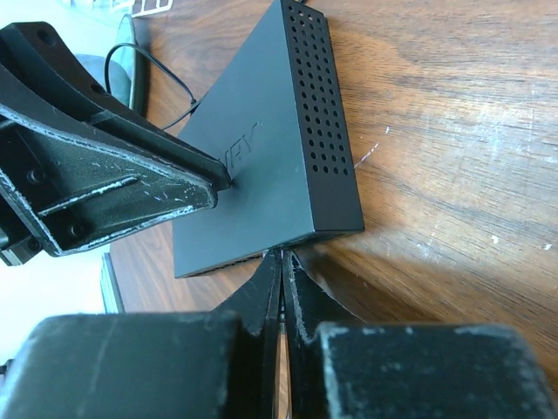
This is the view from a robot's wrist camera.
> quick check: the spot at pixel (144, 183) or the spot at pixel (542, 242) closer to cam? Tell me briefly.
The nearer one is the spot at pixel (542, 242).
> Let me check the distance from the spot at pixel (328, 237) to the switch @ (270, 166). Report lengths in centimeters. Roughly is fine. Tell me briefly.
Around 4 cm.
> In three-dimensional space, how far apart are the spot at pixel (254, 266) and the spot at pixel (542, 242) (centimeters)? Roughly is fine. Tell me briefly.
Around 15 cm, point to point.
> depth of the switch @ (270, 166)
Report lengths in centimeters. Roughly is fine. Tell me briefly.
I'd estimate 14 cm.
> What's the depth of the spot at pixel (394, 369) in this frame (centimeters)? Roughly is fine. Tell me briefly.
I'd say 3 cm.
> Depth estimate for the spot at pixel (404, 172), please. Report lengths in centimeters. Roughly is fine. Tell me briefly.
Close to 12 cm.
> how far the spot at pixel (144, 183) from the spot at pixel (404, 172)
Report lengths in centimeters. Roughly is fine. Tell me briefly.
Just about 11 cm.
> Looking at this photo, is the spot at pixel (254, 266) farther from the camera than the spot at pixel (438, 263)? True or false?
True.
